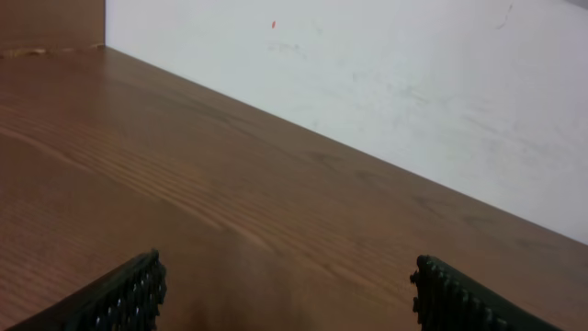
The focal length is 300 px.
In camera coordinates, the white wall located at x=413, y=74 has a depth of 21.9 inches.
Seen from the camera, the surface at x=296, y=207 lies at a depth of 15.8 inches.
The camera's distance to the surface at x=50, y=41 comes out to 22.4 inches.
